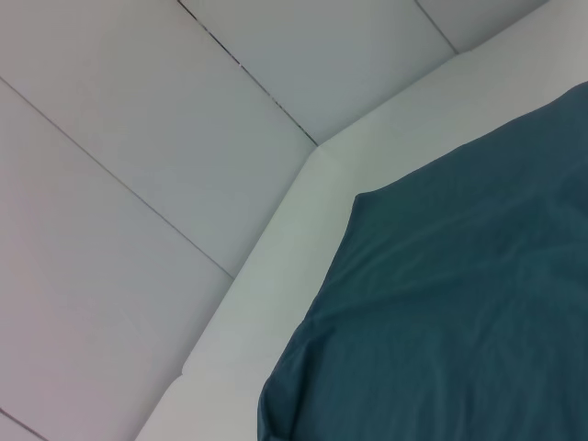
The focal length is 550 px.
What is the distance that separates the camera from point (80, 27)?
3.096ft

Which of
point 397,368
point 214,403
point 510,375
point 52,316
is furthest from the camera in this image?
point 52,316

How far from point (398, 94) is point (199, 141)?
38.6 centimetres

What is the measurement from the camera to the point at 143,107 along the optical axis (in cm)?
100.3

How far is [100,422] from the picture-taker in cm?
85.0

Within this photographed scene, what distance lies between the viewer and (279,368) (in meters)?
0.593

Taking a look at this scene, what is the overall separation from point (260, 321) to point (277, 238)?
0.235m

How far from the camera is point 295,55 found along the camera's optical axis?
1073 mm

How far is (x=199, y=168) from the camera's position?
1.058 meters

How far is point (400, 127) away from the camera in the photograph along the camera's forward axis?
3.010ft

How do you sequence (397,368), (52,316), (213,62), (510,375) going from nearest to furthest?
1. (510,375)
2. (397,368)
3. (52,316)
4. (213,62)

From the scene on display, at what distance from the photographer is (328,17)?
97.7 cm

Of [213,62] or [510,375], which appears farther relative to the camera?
[213,62]

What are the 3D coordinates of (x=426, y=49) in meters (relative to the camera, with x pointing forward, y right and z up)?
(0.948, 0.215, 0.295)

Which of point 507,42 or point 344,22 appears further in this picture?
point 344,22

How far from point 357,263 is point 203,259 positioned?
42.5cm

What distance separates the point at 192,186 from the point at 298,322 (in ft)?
1.439

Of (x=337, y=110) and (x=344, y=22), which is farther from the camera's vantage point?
(x=337, y=110)

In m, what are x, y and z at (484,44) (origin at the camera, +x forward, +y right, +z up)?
(0.885, 0.292, 0.282)

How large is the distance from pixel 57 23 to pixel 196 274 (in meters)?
0.477

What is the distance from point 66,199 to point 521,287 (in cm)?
71.5

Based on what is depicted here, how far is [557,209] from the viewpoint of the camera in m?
0.469

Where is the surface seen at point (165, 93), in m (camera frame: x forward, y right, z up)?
(1.034, -0.247, 0.240)
